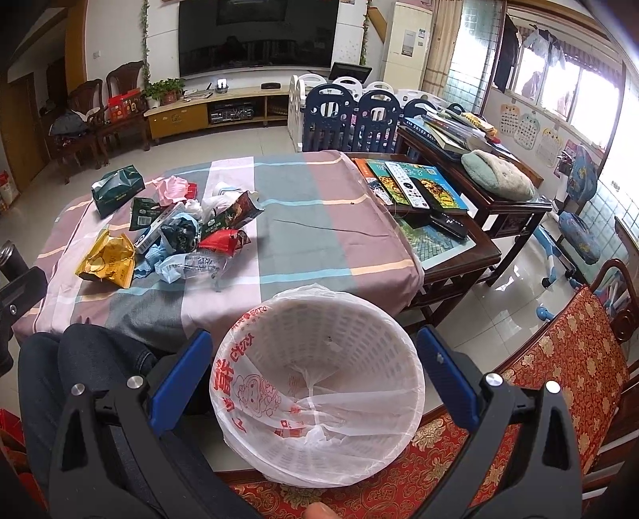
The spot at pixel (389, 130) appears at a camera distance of 167 cm.
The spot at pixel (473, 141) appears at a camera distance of 60 cm.
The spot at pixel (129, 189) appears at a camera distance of 50 cm.
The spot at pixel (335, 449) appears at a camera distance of 31 cm.
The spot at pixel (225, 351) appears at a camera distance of 30 cm.
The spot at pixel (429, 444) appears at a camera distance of 30 cm.
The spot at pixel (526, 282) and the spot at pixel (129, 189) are 193 cm apart.
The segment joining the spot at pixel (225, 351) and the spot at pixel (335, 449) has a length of 24 cm.
